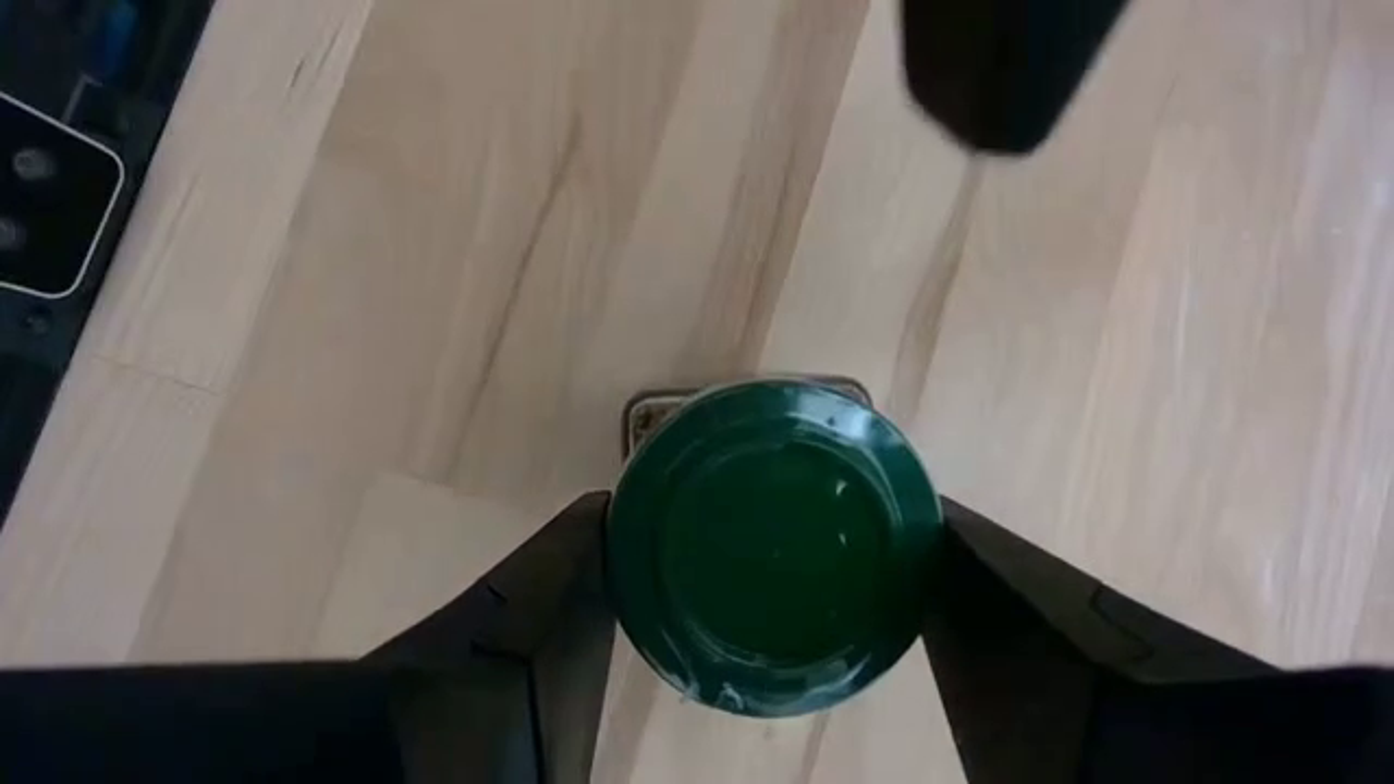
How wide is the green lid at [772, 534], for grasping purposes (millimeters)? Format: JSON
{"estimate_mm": 41}
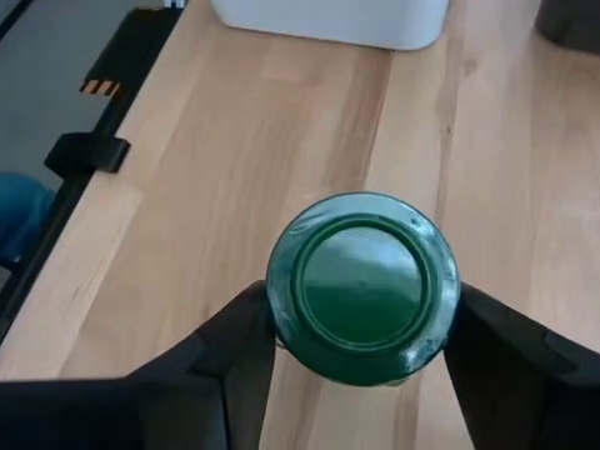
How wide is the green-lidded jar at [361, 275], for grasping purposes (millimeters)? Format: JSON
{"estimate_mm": 41}
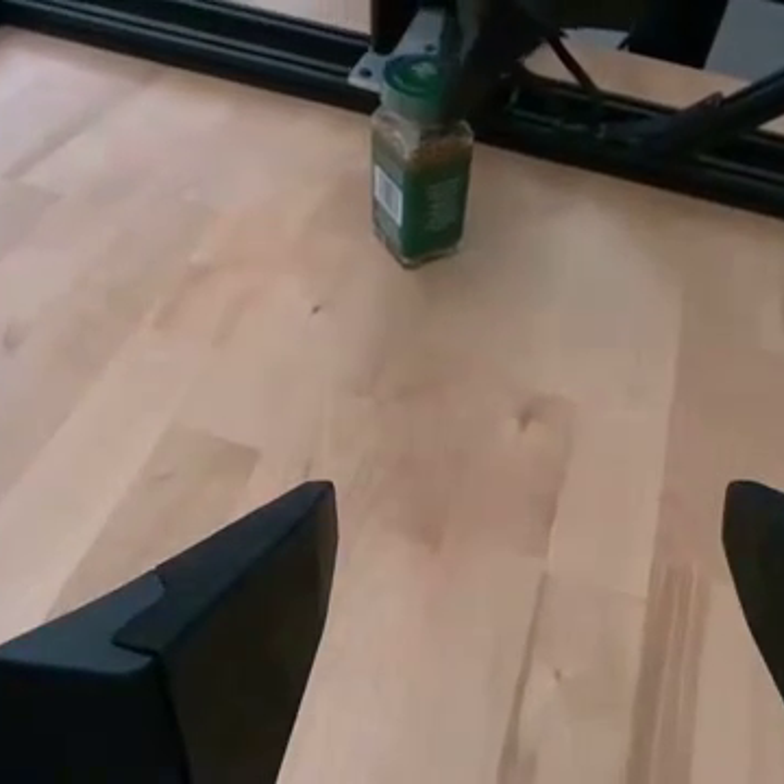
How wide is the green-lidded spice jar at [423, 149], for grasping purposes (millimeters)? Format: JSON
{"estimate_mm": 53}
